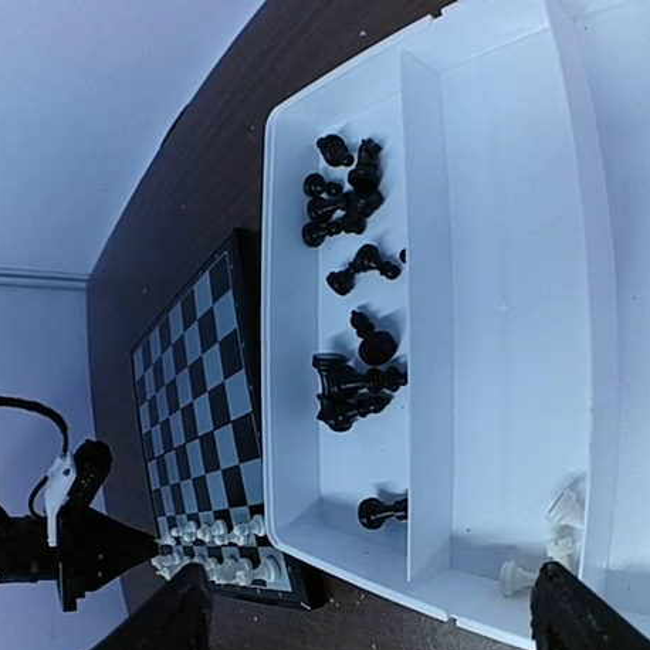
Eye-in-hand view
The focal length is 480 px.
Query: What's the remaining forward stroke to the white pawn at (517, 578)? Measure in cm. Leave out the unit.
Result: 6.4
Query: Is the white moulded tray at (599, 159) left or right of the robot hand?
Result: right
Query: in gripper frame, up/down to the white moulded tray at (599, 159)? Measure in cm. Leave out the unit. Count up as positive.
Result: 8.5
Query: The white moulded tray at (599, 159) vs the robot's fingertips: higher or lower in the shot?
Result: Higher
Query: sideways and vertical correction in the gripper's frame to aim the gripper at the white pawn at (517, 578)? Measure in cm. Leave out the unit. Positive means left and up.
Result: (-6.4, -8.2)
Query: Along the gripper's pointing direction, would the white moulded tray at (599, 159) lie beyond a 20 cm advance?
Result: No
